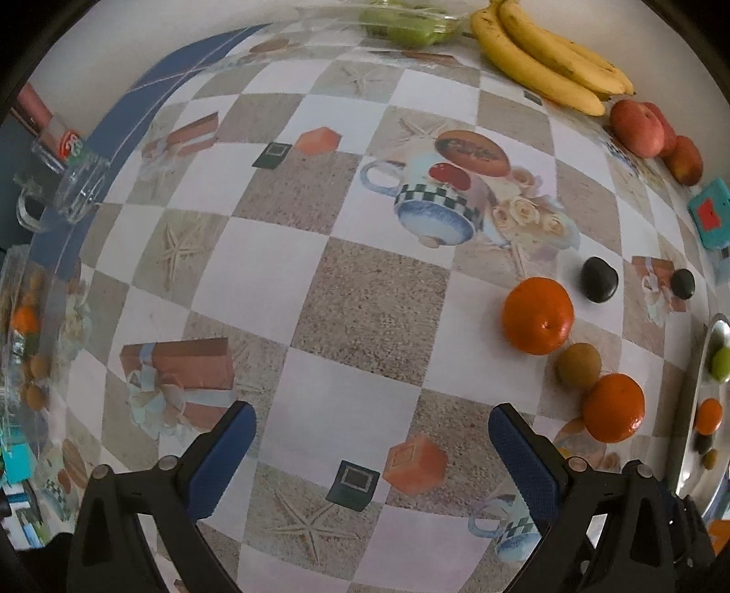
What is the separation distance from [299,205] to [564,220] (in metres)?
0.17

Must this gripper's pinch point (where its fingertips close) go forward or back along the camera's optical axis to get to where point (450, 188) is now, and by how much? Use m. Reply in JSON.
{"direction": "forward", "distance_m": 0.019}

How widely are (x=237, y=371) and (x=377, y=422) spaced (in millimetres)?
75

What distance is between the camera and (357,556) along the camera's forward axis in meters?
0.11

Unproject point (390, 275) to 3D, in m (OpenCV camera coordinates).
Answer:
(0.010, -0.023, 0.140)

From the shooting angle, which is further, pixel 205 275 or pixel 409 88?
pixel 409 88

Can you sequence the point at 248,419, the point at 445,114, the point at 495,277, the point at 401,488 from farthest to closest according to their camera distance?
the point at 445,114
the point at 495,277
the point at 401,488
the point at 248,419

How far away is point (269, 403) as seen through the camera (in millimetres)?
128

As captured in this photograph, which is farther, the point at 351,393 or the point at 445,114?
the point at 445,114

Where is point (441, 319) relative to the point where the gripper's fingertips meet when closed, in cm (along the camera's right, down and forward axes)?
(3.6, -3.6, 0.5)

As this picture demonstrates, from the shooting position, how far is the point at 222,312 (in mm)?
137

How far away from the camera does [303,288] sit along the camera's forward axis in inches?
5.47

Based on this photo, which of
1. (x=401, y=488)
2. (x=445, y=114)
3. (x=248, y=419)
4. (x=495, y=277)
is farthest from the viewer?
(x=445, y=114)

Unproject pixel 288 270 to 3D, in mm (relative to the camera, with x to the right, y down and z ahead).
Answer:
(-42, -26, 141)

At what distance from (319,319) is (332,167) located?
95mm

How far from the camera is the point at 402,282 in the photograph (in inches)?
5.48

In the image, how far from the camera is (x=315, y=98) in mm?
165

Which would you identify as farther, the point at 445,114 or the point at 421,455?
the point at 445,114

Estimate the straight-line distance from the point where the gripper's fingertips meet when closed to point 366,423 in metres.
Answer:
0.01

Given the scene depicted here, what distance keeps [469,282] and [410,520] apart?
12.7cm

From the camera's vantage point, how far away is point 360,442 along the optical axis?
0.407ft

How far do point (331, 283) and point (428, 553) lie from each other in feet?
0.51

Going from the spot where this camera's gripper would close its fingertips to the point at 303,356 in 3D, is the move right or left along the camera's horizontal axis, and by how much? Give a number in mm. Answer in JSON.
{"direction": "left", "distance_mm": 32}

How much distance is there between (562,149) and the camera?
15.6 centimetres

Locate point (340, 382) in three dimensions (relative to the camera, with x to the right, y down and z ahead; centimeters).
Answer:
(-1.4, 2.9, 13.0)

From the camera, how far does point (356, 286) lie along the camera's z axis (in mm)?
139

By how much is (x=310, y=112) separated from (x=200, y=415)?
21.5cm
